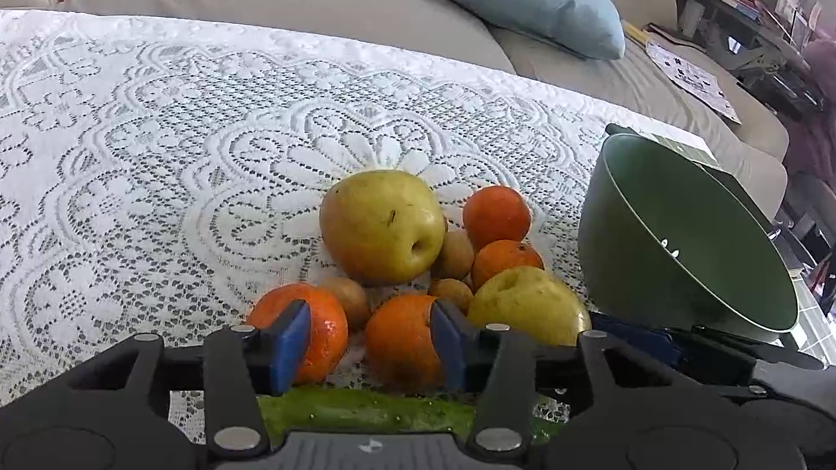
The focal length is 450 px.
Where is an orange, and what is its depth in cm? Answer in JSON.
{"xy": [494, 212], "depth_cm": 26.7}
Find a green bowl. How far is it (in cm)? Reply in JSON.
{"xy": [729, 274], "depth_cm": 28.0}
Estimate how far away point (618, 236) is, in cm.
22.1
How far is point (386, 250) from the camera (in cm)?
21.0
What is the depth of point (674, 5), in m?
1.252
